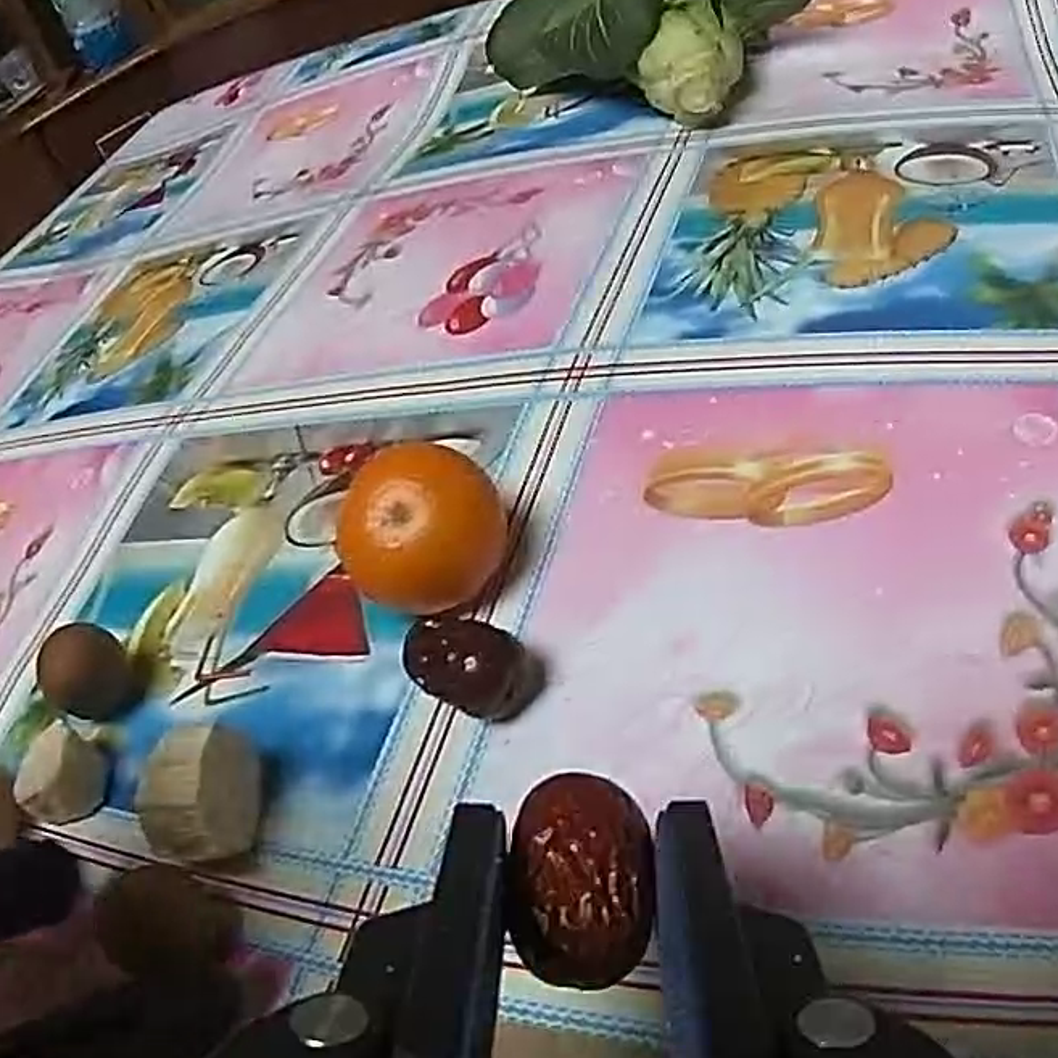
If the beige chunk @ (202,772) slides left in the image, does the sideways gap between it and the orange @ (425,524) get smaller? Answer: no
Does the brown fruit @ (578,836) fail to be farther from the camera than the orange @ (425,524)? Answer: yes
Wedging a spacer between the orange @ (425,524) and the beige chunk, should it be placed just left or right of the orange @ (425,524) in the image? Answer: left
